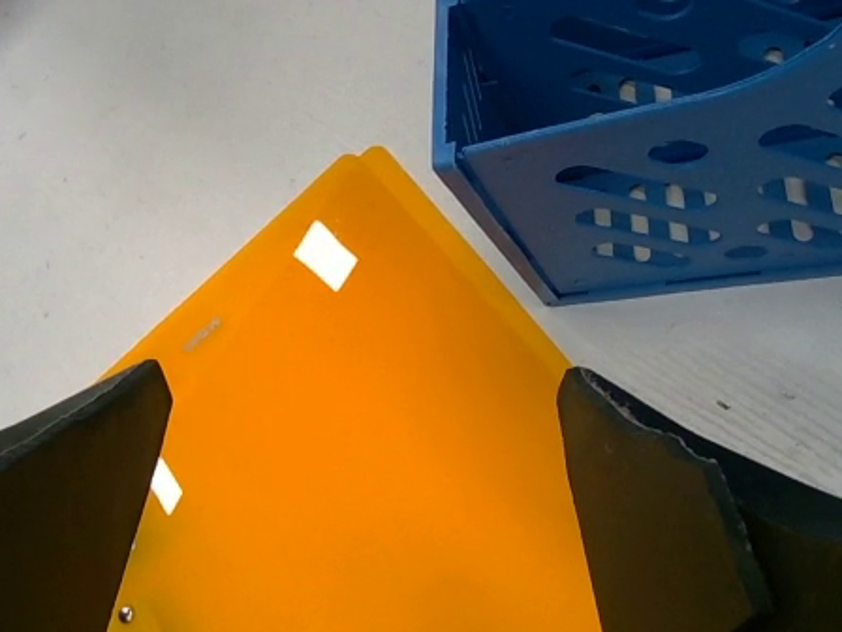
Input: How far are the tips of the gripper jaws from the rack at (x=732, y=66)?
Output: I'd put it at 6.8 in.
